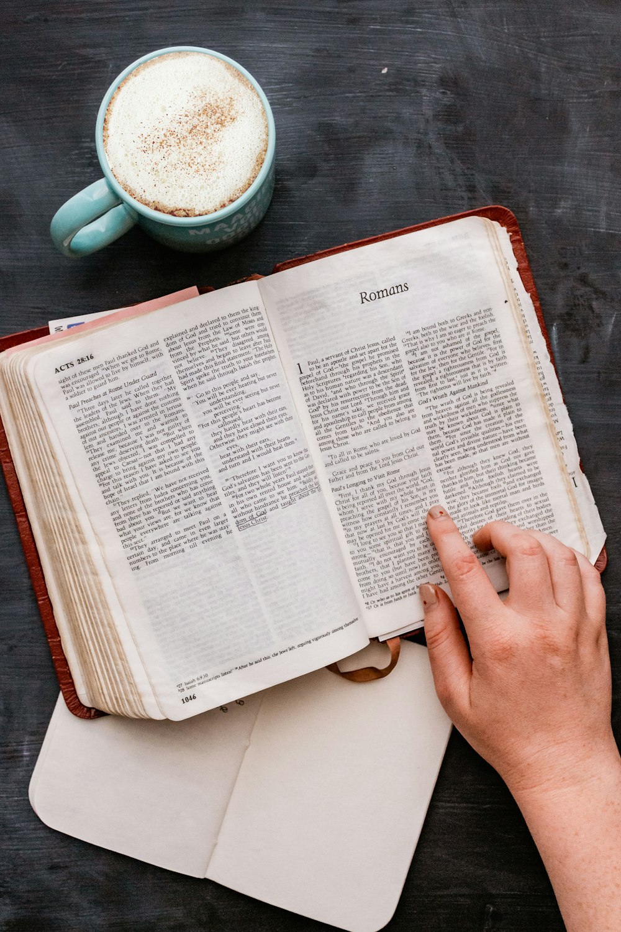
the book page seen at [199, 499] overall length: 219 mm.
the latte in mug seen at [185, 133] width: 81 mm.
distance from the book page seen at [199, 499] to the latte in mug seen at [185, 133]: 192 mm.
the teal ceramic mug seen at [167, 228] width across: 92 mm.
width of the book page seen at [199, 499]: 133 mm.
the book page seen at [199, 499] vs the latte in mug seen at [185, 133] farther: The book page.
